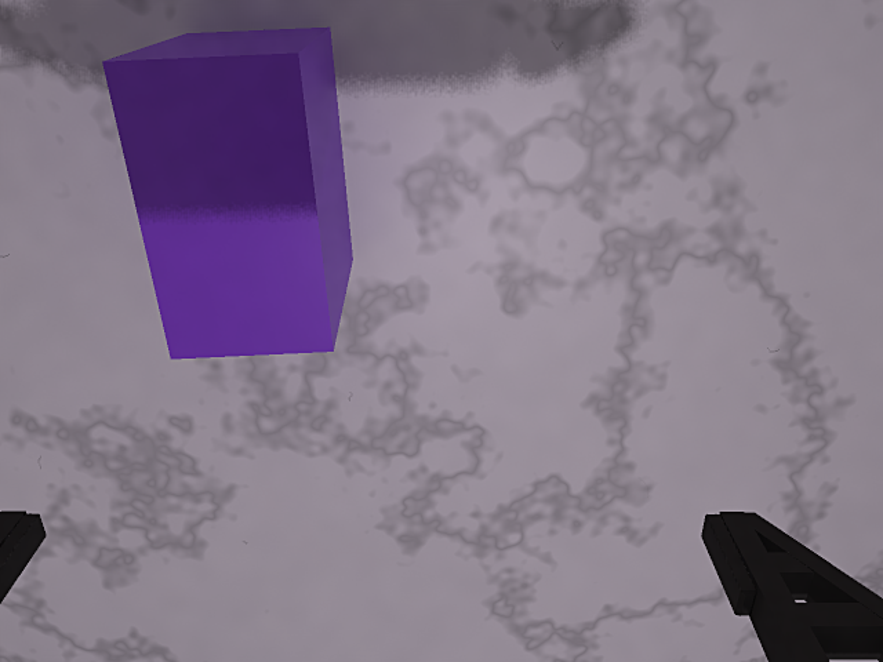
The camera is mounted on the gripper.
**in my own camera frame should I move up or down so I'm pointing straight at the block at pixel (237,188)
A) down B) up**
B

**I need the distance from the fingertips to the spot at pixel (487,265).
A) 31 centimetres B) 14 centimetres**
B

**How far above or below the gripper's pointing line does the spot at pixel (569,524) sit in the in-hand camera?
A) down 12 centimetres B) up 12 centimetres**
A

